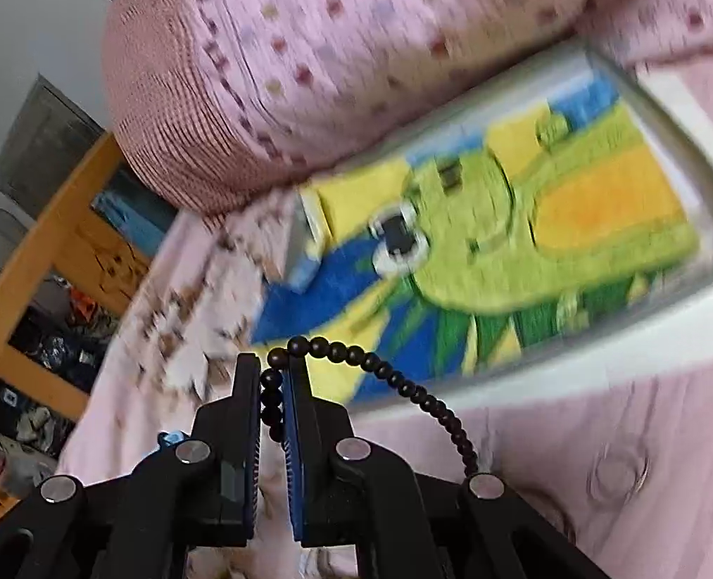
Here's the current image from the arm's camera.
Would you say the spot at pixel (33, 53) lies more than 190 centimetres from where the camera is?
no
